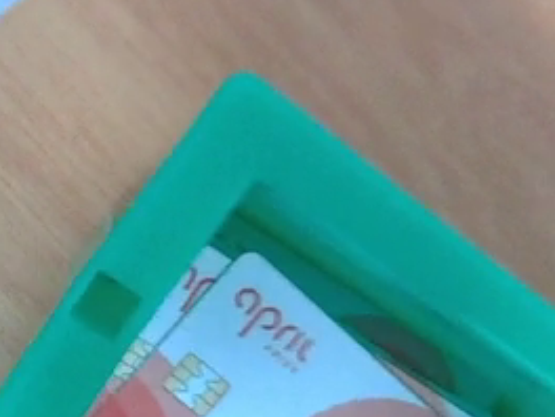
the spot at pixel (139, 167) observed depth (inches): 7.2
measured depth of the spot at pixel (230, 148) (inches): 4.2
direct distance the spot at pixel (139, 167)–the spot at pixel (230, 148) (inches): 3.1
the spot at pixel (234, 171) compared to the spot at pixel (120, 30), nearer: spot at pixel (234, 171)
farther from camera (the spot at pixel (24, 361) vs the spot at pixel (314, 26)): spot at pixel (314, 26)
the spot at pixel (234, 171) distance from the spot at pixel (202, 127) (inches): 0.3
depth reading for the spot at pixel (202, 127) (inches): 4.2
